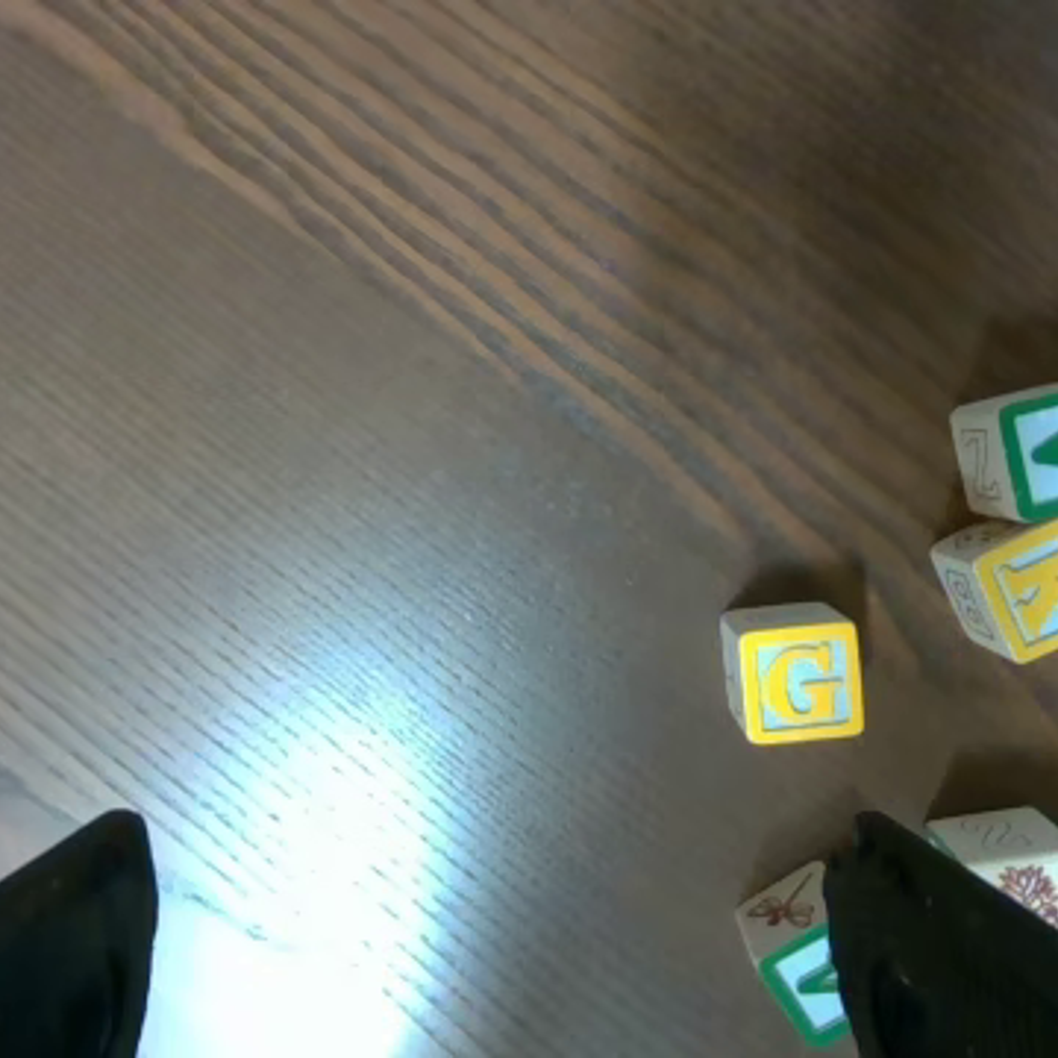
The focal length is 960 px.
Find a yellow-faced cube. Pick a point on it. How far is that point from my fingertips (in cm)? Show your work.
Where the fingertips would meet: pixel (472, 869), depth ≈ 9.5 cm
Yellow-faced cube: pixel (792, 648), depth ≈ 24.4 cm
Ahead = object depth − fingertip depth = 24.4 − 9.5 = 14.9 cm
Right of the fingertips ≈ 8.0 cm
Down from the fingertips ≈ -0.4 cm
Distance = √(ahead² + right² + down²) = √(14.9² + 8.0² + (-0.4)²) = 16.9 cm
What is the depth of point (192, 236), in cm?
27.5
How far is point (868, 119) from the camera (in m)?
0.258
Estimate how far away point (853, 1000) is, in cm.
9.0
